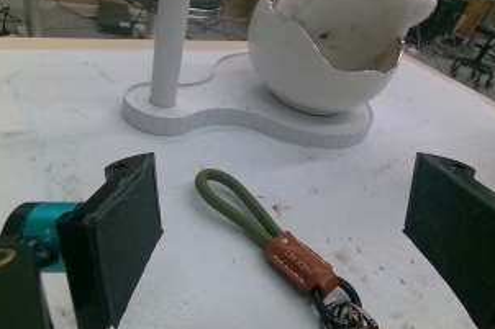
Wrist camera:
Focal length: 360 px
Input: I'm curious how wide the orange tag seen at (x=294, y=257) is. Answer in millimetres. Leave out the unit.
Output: 20
